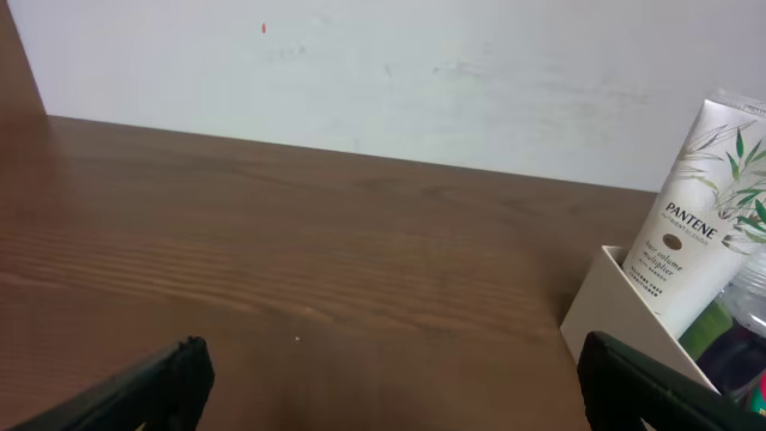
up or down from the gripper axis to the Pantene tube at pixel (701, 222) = down
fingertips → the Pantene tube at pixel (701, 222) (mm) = 224
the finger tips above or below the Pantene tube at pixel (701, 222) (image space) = below
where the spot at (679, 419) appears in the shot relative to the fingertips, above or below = below
